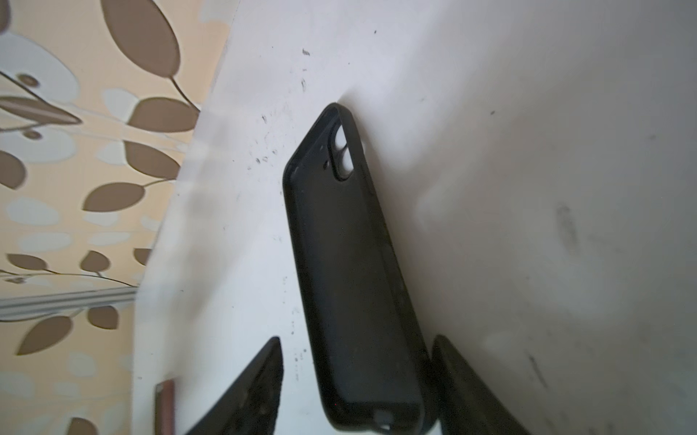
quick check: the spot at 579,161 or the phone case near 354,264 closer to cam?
the spot at 579,161

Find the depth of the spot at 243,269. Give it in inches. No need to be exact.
around 9 inches

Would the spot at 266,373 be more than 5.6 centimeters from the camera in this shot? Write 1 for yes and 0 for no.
1

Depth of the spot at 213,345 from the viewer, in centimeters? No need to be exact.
around 27 centimeters

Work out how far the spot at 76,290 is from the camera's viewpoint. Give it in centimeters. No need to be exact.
around 68 centimeters

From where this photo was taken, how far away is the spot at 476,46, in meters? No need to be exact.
around 0.10 meters

